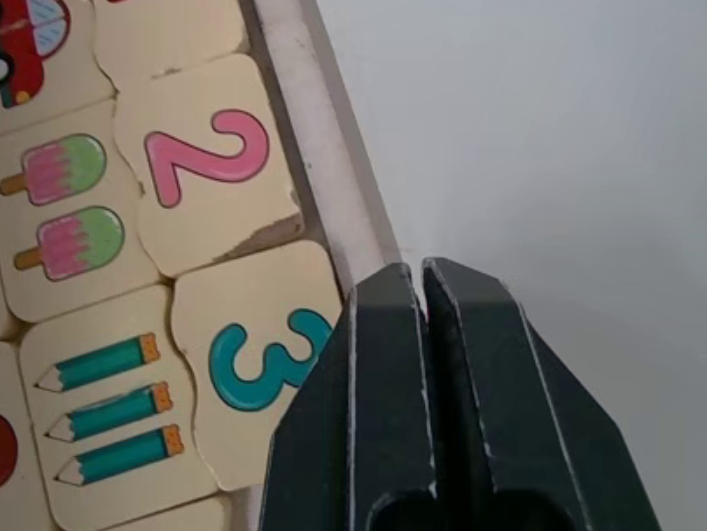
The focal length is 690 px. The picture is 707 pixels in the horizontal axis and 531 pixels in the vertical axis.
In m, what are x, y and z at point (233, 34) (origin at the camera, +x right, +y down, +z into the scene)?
(-0.022, -0.042, 0.124)

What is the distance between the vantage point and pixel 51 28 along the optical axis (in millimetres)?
128

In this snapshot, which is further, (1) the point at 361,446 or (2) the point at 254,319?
(2) the point at 254,319

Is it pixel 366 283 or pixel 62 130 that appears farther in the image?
pixel 62 130

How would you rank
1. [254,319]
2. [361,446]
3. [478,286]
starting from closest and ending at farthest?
[361,446] < [478,286] < [254,319]

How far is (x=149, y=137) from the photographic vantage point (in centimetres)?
12.2

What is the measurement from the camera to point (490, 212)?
0.119m

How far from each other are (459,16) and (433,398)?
0.084m

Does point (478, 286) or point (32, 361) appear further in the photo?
point (32, 361)

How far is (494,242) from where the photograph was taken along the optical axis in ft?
0.387

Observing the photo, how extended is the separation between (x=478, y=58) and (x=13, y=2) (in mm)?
90

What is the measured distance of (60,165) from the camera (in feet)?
0.402

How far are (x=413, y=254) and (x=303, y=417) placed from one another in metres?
0.054

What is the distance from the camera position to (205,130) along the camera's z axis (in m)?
0.121

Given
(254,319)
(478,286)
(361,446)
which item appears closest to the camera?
(361,446)

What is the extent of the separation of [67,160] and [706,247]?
112 millimetres

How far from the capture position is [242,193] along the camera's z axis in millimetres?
119

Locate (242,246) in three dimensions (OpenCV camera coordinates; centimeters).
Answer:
(-1.9, -0.3, 11.7)

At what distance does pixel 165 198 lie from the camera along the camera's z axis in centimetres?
12.0

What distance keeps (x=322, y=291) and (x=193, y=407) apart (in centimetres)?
2.8

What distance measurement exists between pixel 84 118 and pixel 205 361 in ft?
0.165

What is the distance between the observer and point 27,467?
4.47 inches

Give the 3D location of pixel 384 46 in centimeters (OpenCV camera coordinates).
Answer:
(0.6, -4.0, 12.6)
